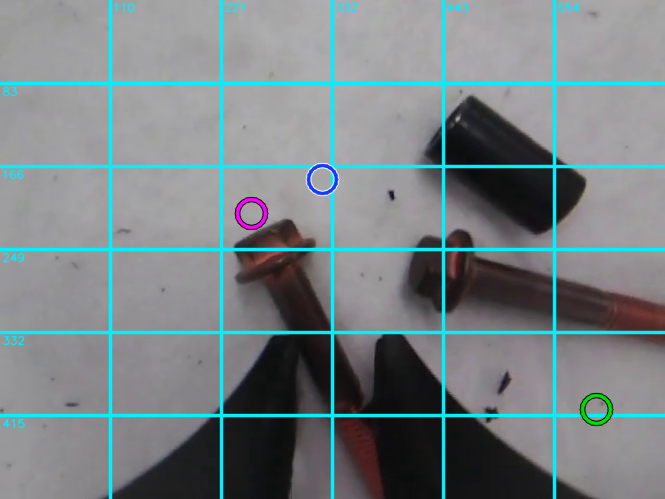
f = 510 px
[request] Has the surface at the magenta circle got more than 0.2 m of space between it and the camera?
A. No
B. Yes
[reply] A. No
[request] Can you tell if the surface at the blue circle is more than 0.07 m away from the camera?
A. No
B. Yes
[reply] B. Yes
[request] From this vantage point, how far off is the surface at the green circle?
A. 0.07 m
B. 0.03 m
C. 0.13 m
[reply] C. 0.13 m
